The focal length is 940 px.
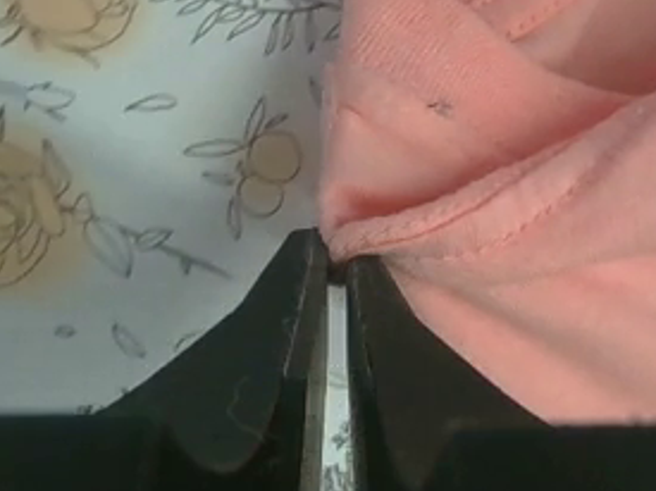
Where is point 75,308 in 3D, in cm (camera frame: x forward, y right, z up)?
(16.9, -4.5, -1.1)

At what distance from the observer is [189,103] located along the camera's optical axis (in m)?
0.166

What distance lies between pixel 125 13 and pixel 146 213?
1.40 inches

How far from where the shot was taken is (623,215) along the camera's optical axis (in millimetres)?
169

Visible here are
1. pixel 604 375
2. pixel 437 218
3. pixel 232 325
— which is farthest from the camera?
pixel 604 375

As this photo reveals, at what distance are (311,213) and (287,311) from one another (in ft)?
0.222

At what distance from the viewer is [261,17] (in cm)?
16.6

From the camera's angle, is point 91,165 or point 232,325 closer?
point 232,325

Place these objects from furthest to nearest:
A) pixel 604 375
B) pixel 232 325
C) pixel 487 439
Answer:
pixel 604 375 → pixel 232 325 → pixel 487 439

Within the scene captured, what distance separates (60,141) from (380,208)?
2.23 inches

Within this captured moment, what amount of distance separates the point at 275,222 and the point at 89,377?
43mm

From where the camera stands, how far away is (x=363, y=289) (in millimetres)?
117

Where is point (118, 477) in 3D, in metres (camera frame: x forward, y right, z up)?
(0.033, -0.007, -0.008)

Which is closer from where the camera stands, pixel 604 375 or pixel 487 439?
pixel 487 439

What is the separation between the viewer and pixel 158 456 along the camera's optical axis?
0.036 metres

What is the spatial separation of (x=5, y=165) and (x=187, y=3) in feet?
0.138

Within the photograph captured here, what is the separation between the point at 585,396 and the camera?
0.625 feet

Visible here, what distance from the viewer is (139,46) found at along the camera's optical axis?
0.530 ft

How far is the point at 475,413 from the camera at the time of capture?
3.21 inches

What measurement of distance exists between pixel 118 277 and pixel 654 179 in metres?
0.098

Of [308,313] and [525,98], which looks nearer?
[308,313]

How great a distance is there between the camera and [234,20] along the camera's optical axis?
0.165 m

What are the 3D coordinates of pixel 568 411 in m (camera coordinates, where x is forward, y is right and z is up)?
(0.190, 0.048, -0.033)
